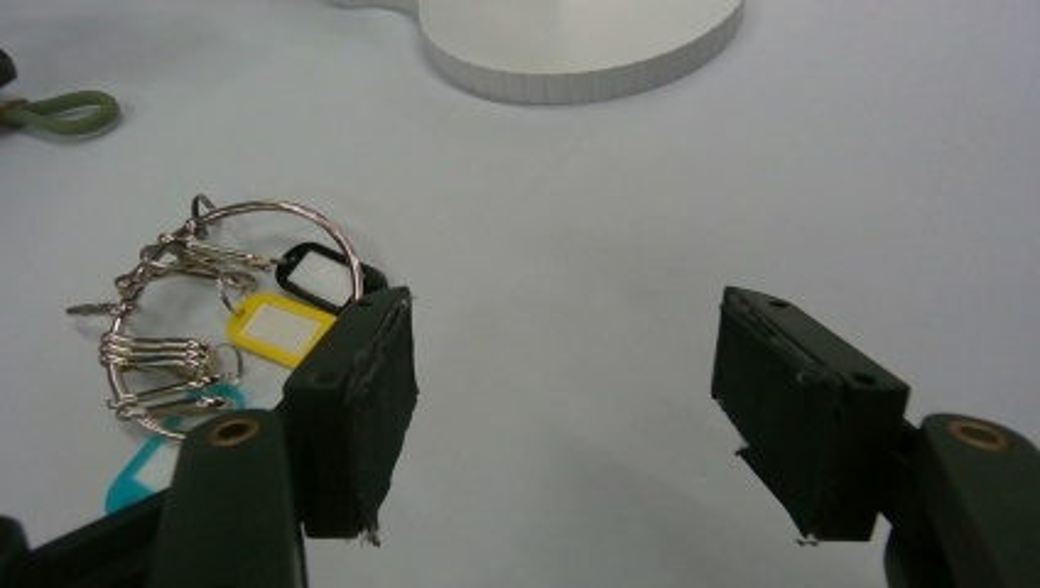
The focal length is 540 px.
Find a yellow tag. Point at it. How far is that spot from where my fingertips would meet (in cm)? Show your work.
Where the fingertips would meet: at (561, 324), depth ~ 11.2 cm
Yellow tag: at (275, 327), depth ~ 18.7 cm
Ahead = object depth - fingertip depth = 18.7 - 11.2 = 7.5 cm
Right of the fingertips ~ -9.4 cm
Down from the fingertips ~ 0.5 cm
Distance = sqrt(ahead**2 + right**2 + down**2) = sqrt(7.5**2 + (-9.4)**2 + 0.5**2) = 12.0 cm
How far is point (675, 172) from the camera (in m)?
0.208
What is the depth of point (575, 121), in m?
0.234
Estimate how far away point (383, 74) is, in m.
0.277
